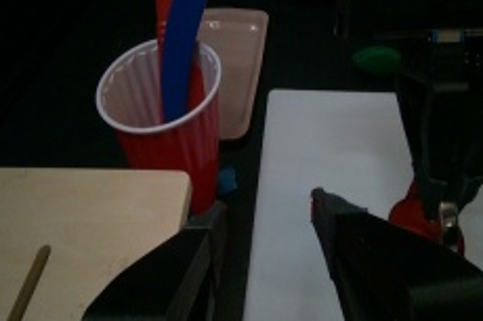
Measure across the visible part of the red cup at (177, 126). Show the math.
Physical span ≈ 7.6 cm
Edges: (109, 125), (216, 127)
Span in the image = sqrt((216 - 109)^2 + (127 - 125)^2) = 107 px
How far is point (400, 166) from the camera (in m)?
0.320
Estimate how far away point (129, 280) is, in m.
0.084
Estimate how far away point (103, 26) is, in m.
0.520
